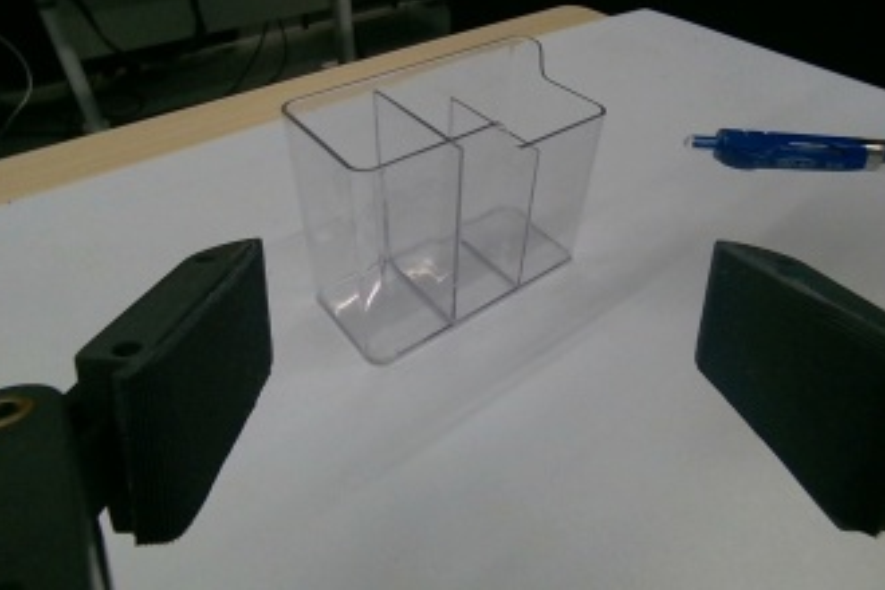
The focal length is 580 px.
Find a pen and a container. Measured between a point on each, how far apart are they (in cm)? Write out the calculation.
Pen: at (805, 151), depth ≈ 21.0 cm
Container: at (443, 229), depth ≈ 22.8 cm
Offset across the image ≈ 13.4 cm
Depth offset = 22.8 − 21.0 = 1.8 cm
Straight-line distance = √(offset across the image² + depth offset²) = √(13.4² + 1.8²) = 13.5 cm
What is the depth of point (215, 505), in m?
0.21
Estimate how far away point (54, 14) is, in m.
1.31
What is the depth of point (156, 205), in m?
0.34
